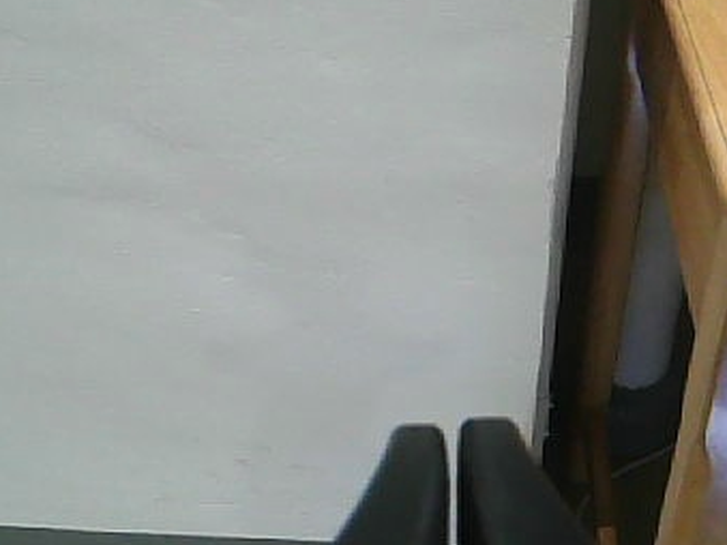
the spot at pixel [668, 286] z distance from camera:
118.9 cm
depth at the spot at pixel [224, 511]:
109.2 cm
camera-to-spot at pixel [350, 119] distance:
80.0 cm
